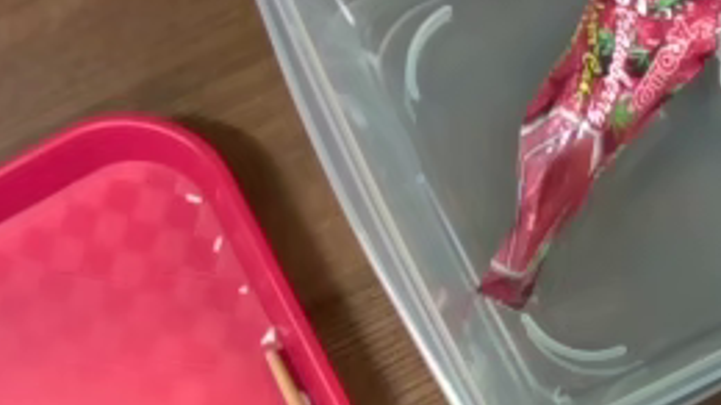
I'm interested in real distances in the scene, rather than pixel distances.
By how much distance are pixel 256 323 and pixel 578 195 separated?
12.5 cm

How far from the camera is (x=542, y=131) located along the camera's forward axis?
31.0 cm

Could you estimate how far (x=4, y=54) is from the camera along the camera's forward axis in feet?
1.299

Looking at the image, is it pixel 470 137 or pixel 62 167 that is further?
pixel 62 167

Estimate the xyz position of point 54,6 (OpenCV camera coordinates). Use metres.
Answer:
(-0.117, -0.077, 0.395)

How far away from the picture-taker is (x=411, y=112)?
1.120ft

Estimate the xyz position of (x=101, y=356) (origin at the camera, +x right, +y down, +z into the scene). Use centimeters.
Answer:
(-9.1, 5.6, 35.3)

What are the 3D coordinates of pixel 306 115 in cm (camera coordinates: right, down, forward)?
(-1.2, -2.2, 24.2)

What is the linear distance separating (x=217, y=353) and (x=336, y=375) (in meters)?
0.051

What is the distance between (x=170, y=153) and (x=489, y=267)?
0.126m

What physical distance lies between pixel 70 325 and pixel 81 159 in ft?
0.201

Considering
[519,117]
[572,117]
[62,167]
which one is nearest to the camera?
[572,117]

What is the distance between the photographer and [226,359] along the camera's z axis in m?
0.340

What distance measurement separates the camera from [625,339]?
305mm

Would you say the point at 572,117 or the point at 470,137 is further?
the point at 470,137

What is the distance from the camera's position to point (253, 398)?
1.096ft

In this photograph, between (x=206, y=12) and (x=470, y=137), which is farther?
(x=206, y=12)

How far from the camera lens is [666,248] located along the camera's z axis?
30.8cm

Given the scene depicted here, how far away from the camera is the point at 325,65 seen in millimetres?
255

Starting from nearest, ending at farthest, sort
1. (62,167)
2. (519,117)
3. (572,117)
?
1. (572,117)
2. (519,117)
3. (62,167)

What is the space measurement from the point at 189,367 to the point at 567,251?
0.142 metres

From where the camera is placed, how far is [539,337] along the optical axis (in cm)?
31.2

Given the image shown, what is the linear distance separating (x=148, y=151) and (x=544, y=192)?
0.150m
